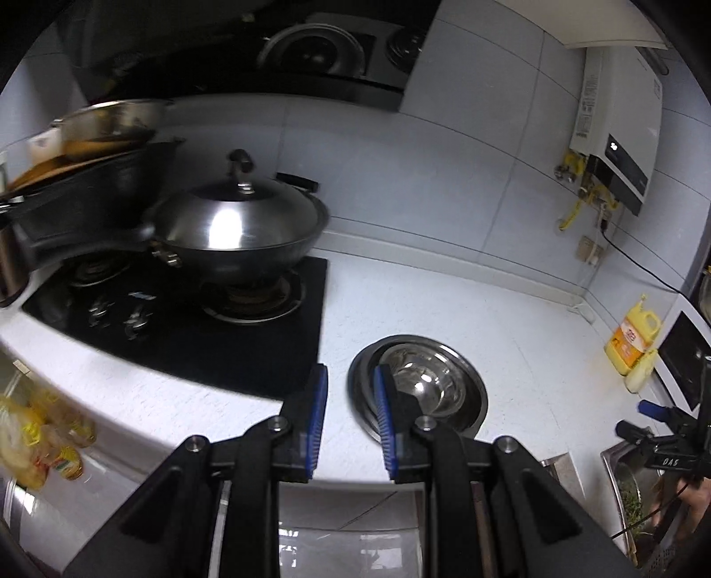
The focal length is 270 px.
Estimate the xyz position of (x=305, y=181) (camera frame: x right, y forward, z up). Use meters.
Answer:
(-0.099, 0.538, 0.249)

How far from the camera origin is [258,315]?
41.7 centimetres

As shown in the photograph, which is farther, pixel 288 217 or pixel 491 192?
pixel 491 192

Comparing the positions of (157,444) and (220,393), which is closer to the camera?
(157,444)

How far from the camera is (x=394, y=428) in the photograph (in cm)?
7.7

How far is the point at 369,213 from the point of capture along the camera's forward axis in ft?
2.112

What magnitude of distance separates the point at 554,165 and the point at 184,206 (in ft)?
2.822

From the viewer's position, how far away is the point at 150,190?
14.50 inches

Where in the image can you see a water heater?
[617,148]

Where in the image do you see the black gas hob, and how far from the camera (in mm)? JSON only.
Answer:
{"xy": [267, 348], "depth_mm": 374}

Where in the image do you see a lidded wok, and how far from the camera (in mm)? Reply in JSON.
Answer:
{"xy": [241, 226], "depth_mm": 316}

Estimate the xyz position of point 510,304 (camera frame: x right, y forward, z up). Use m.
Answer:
(0.443, 0.666, -0.017)

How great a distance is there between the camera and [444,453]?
6.2 centimetres

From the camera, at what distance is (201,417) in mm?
262

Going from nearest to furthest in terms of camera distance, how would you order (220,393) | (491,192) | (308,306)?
(220,393), (308,306), (491,192)

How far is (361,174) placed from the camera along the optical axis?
58.6 centimetres

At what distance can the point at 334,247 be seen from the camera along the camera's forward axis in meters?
0.680

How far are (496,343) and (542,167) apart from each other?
0.501 metres

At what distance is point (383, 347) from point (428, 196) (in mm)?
426

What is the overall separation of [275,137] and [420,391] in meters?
0.592
